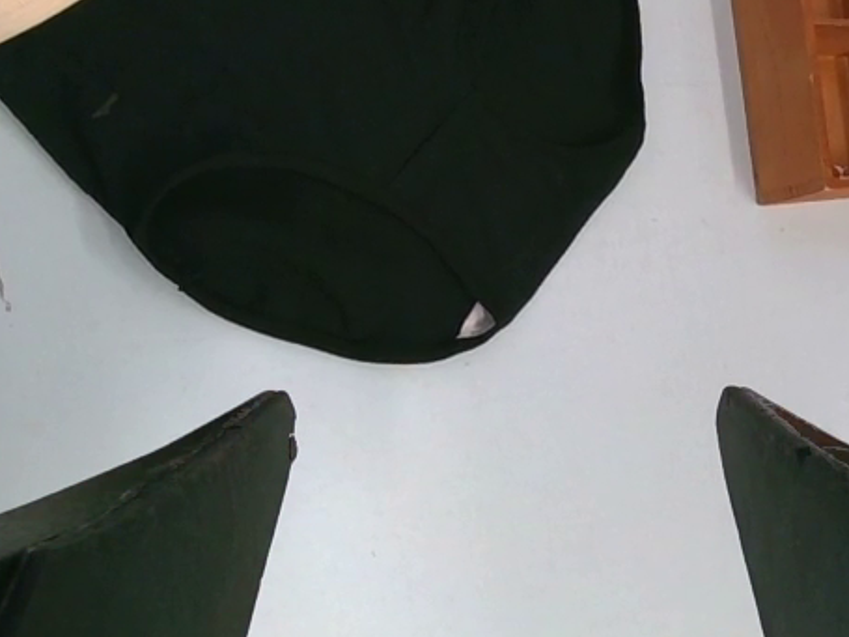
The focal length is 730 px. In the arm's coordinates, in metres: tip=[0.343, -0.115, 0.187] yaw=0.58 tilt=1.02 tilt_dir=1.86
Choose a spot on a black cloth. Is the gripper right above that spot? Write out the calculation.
Black cloth: at (353, 113)
Spot straight below the gripper: (332, 384)
Error right in the image ≈ 0.005 m
Error up in the image ≈ 0.116 m
Image right, in the arm's axes = (cos(yaw), sin(yaw)) = (cos(0.58), sin(0.58)) = (0.836, 0.548)
Image up, in the arm's axes = (-sin(yaw), cos(yaw)) = (-0.548, 0.836)
Move = error right · image right + error up · image up = 0.005 · (0.836, 0.548) + 0.116 · (-0.548, 0.836) = (-0.059, 0.100) m
Target = tip + move = (0.343, -0.115) + (-0.059, 0.100) = (0.284, -0.015) m
Distance to move = √((-0.059)² + 0.100²) = 0.116 m
Lined up (within 0.02 m)? 0.116 ≥ 0.02, so no
